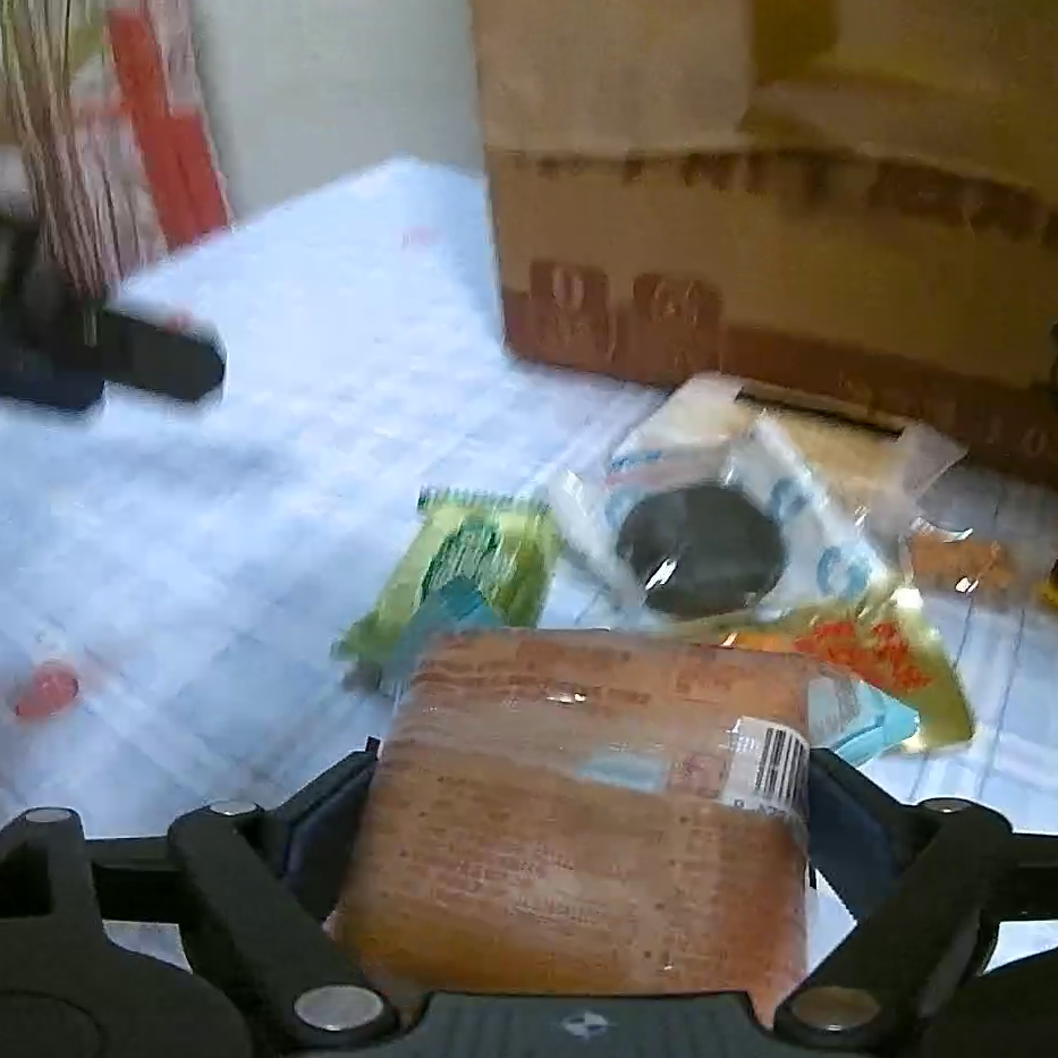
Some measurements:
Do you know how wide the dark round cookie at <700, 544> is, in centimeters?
Just about 4.4 centimeters.
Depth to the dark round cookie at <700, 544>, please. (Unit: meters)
Around 0.231 meters.
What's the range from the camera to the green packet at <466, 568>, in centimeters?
Somewhere near 23.1 centimeters.
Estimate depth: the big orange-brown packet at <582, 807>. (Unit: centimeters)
Roughly 11.5 centimeters from the viewpoint.
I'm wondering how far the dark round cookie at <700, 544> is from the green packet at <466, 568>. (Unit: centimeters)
About 6.4 centimeters, straight-line.
